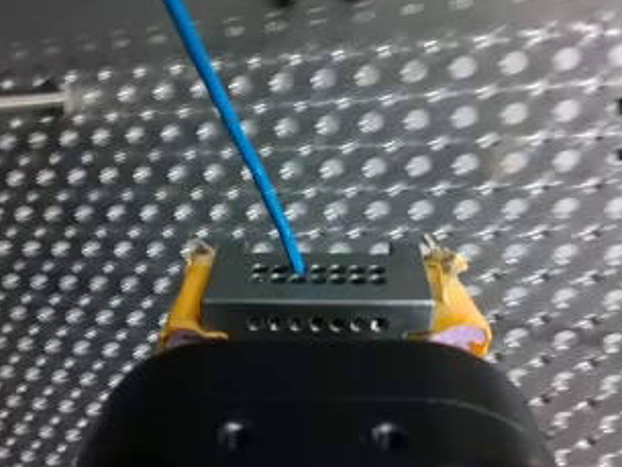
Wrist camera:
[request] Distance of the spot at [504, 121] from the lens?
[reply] 26.0 cm
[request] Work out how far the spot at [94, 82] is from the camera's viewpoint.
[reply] 31.2 cm
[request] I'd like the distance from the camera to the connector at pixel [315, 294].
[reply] 11.1 cm
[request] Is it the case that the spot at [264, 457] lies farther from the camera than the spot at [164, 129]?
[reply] no
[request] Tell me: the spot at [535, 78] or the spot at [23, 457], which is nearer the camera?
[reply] the spot at [535, 78]
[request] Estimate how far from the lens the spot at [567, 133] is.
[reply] 25.8 cm
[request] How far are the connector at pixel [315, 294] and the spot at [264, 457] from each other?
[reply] 4.5 cm
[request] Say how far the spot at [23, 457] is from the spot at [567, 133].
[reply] 37.1 cm
